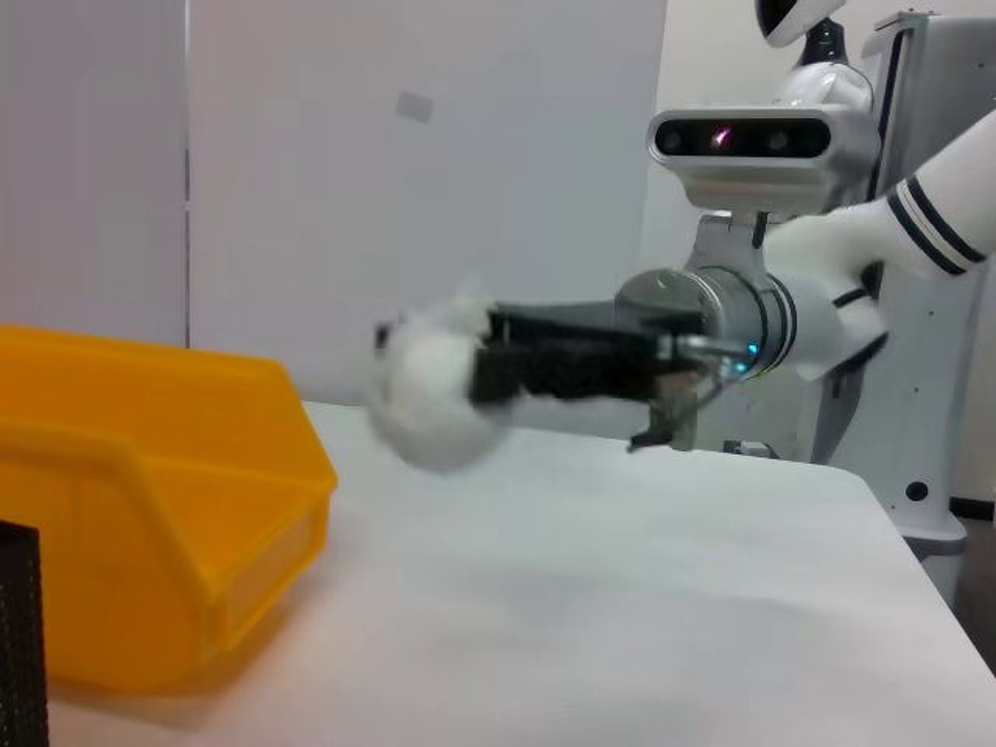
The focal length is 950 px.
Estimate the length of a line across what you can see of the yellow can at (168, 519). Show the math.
Physical size ≈ 18.0 cm
Endpoints: (168, 347), (168, 694)
Apparent size = 694 − 347 = 347 px
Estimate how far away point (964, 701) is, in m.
0.460
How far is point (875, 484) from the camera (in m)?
2.086
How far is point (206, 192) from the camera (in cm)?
85.5
